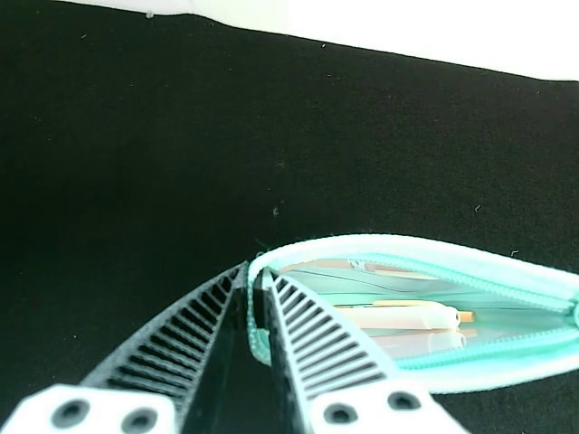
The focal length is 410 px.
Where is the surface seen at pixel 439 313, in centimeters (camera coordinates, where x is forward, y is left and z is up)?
(18.6, -7.2, -4.6)

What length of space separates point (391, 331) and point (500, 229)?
15.7 cm

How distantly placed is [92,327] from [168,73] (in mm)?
173

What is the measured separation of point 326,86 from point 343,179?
0.223ft

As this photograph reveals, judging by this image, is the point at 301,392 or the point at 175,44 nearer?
the point at 301,392

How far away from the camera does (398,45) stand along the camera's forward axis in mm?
300

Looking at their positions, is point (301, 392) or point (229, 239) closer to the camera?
point (301, 392)

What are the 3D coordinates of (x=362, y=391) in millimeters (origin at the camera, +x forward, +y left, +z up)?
(77, -15, -34)

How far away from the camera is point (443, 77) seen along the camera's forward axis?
0.302m

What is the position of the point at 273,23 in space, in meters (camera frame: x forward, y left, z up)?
(0.293, 0.004, 0.134)

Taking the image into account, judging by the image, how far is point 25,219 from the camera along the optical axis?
10.21 inches

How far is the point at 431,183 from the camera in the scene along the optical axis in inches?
11.43

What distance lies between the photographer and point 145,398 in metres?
0.073

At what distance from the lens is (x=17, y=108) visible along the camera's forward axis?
269 mm

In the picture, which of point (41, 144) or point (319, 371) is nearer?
point (319, 371)

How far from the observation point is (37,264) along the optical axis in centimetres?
25.6

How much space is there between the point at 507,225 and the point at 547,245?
0.032m

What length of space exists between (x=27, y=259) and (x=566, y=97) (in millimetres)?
394

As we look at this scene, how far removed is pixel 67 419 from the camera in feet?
0.230

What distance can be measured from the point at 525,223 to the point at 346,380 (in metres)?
0.263

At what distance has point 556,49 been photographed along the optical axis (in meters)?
0.312
